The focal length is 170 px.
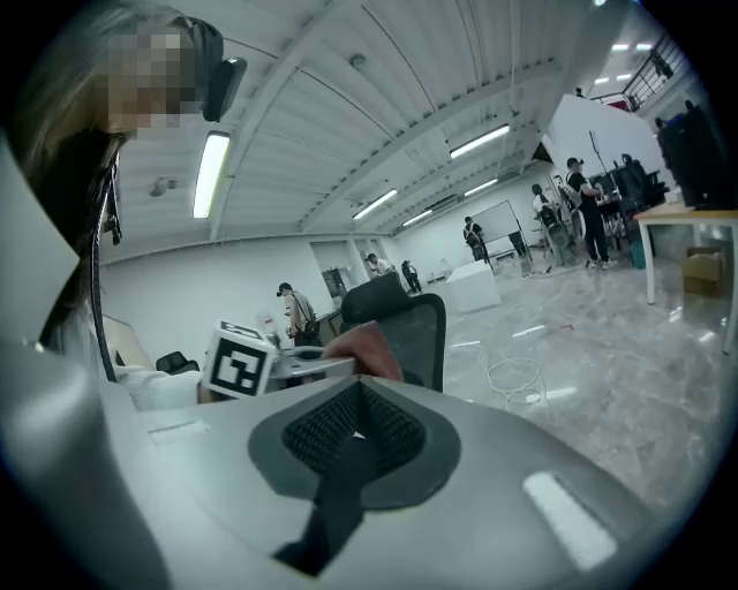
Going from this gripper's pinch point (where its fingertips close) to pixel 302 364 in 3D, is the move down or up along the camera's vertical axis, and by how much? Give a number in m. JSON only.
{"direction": "down", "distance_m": 0.042}

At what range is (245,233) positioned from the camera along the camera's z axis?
2870mm

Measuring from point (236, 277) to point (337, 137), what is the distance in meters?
2.77

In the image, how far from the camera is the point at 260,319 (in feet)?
9.42

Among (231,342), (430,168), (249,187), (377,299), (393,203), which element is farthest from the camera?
(393,203)

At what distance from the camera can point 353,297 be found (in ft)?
2.57

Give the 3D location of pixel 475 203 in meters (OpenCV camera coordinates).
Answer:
(3.326, -2.552, 4.348)

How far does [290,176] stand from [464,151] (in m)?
2.97

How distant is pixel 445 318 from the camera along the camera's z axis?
0.55m

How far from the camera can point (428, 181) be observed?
12.218 feet

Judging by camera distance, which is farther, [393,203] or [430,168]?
[393,203]

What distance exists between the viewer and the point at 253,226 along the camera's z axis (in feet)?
9.88

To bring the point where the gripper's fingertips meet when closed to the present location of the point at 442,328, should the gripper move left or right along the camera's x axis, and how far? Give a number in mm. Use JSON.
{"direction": "right", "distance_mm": 271}

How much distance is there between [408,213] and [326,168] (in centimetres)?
333.7

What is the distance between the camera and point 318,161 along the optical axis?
85.52 inches

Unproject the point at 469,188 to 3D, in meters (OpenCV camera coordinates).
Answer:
(3.076, -2.920, 4.173)

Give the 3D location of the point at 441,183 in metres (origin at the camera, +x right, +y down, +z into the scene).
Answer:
(2.135, -2.906, 4.143)

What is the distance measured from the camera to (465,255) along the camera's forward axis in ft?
15.90

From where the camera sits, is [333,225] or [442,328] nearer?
[442,328]

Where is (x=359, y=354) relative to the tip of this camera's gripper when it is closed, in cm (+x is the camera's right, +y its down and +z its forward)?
(0.1, 4.2, 14.0)

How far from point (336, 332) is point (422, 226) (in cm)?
416.4

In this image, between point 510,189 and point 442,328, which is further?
point 510,189

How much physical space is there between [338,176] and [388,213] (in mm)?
2488

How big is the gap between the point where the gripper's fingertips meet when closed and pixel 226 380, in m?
0.14

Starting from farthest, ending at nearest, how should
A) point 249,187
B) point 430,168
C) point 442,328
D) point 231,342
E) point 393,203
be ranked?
point 393,203 → point 430,168 → point 249,187 → point 442,328 → point 231,342

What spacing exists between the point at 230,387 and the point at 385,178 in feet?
13.15

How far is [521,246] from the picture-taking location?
398.3 centimetres
